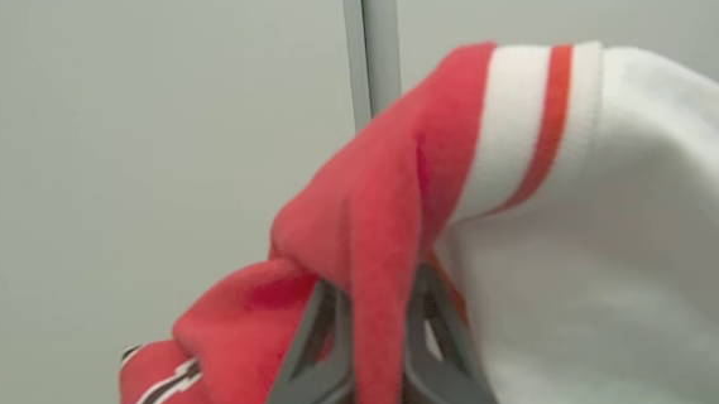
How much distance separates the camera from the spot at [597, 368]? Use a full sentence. The depth of the spot at [597, 368] is 10.4 cm.
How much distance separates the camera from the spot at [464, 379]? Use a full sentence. The depth of the spot at [464, 379] is 7.6 cm.
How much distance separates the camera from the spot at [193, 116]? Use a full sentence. The depth of the spot at [193, 116] is 63.7 cm.
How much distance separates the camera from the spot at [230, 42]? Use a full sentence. The depth of the spot at [230, 42] is 64.6 cm.
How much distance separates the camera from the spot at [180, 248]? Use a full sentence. The depth of the spot at [180, 248] is 65.3 cm.
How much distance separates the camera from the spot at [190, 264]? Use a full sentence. The depth of the spot at [190, 264] is 66.2 cm.
